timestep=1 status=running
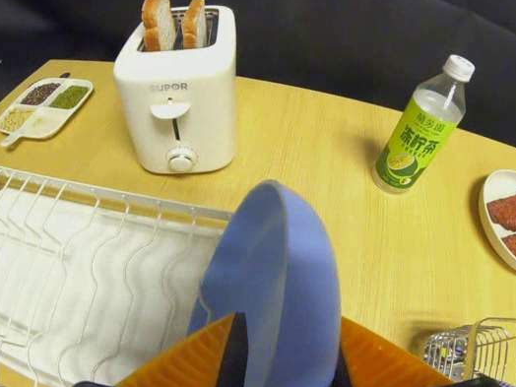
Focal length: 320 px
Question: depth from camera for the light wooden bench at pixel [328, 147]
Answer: 427 mm

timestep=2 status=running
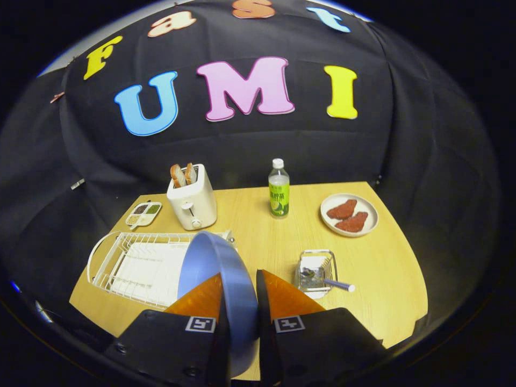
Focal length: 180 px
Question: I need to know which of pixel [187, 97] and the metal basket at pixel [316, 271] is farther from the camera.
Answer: pixel [187, 97]

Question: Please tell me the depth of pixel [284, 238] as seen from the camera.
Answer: 471 mm

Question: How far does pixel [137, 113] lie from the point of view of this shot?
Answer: 531 mm

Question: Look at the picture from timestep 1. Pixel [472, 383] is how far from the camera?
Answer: 60 mm

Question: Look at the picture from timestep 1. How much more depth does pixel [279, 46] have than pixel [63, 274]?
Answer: 226 mm

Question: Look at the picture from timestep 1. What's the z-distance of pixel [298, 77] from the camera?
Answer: 552 mm

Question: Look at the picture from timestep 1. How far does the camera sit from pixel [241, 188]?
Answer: 375 mm

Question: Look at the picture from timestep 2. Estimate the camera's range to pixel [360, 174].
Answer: 790 mm

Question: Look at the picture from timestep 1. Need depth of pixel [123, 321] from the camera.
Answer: 256 mm

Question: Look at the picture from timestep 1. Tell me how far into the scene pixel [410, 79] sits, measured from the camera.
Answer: 514 mm

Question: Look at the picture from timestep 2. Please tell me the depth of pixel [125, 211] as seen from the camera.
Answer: 827 mm

